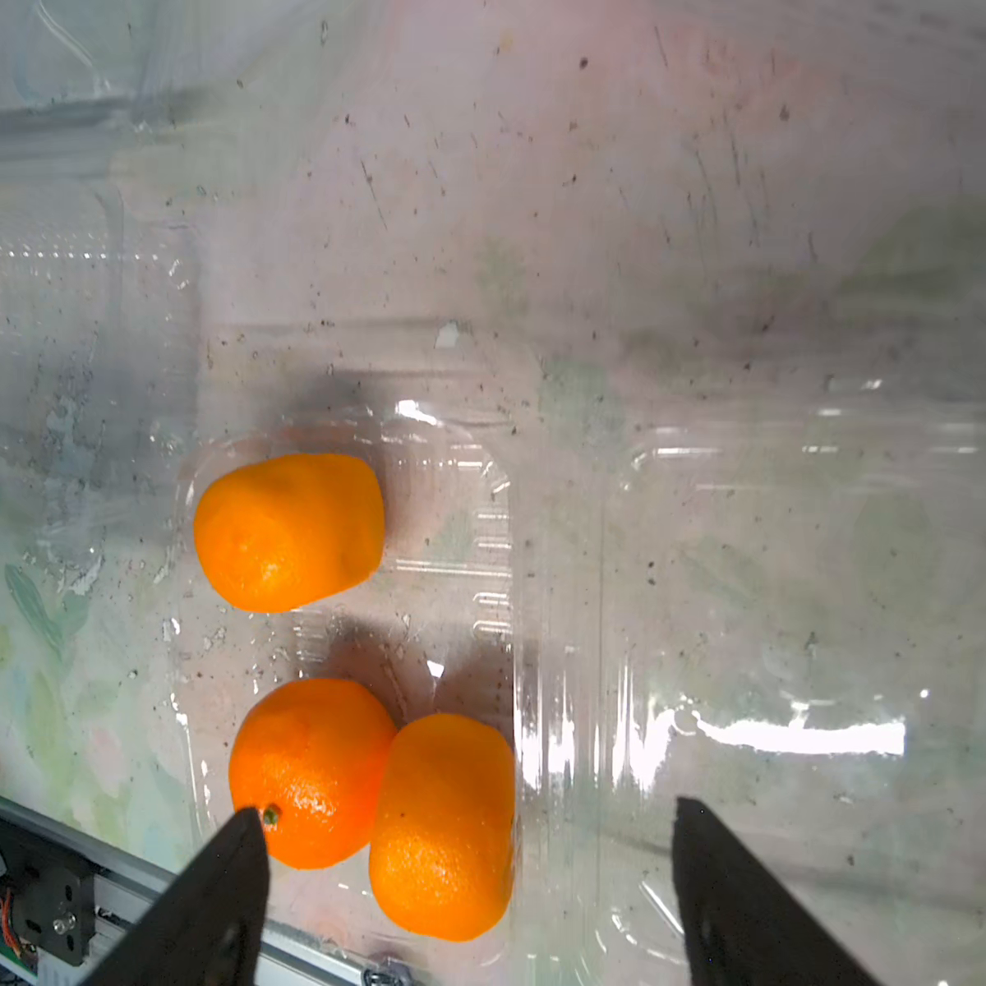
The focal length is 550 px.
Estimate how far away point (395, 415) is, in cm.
25.8
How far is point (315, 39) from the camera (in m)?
0.25
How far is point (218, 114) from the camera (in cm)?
27.4
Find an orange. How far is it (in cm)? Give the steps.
Location: (291, 522)
Edge pixels: (199, 557), (382, 506)
Size in the image = √((382 − 199)² + (557 − 506)²) = 190 px
True size ≈ 7.3 cm
Distance = focal length × true size ÷ size in the image = 550 × 7.3 ÷ 190 = 21.1 cm
